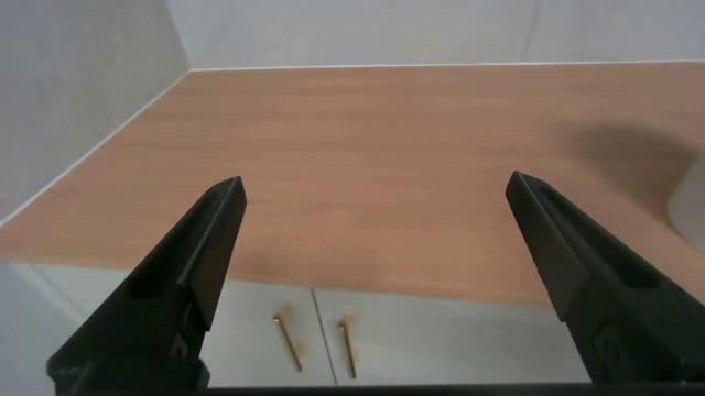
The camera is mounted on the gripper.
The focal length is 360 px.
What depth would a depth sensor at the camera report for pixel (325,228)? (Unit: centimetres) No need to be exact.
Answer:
44 cm.
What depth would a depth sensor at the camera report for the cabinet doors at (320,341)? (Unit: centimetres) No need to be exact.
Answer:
48 cm.
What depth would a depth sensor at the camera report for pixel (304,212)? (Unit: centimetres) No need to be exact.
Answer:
46 cm.
